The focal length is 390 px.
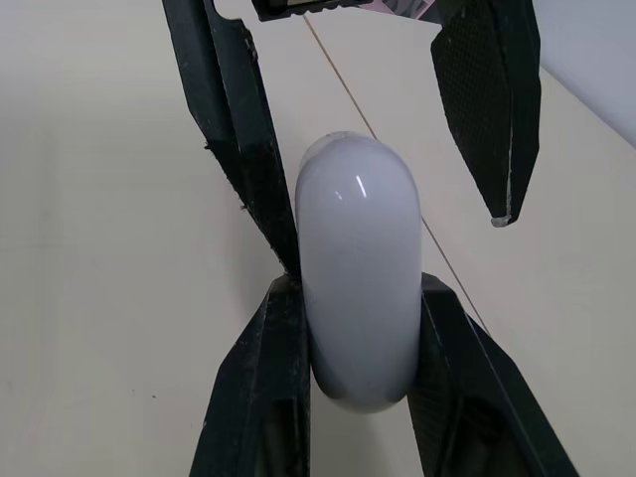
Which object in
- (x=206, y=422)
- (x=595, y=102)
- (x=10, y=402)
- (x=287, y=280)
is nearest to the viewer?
(x=206, y=422)

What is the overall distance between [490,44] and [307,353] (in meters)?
0.073

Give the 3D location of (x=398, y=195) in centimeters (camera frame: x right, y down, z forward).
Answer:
(1.3, -0.8, 6.6)

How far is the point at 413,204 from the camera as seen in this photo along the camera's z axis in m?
0.068

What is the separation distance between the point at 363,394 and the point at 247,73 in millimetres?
64

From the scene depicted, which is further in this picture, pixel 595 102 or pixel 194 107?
pixel 595 102

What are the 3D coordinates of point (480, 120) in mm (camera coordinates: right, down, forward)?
(37, -28, 88)

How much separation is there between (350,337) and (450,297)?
21 mm

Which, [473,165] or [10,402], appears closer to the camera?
[473,165]

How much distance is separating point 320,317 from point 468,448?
0.104ft

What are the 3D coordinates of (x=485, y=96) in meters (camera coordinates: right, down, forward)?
(0.037, -0.032, 0.085)

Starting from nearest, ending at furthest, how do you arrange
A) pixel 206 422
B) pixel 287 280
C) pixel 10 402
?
1. pixel 206 422
2. pixel 287 280
3. pixel 10 402

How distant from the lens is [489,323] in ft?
0.786

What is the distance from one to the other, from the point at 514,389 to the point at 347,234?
36 millimetres

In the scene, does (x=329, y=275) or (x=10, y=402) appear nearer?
(x=329, y=275)

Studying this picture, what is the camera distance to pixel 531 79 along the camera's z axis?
7.8 cm

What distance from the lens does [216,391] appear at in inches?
2.42

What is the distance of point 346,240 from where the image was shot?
0.064m

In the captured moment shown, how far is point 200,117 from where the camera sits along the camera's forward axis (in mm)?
75

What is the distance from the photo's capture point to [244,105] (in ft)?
0.241

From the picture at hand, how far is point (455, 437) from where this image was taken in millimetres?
61

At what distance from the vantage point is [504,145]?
8.2 cm

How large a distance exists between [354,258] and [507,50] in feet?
0.179
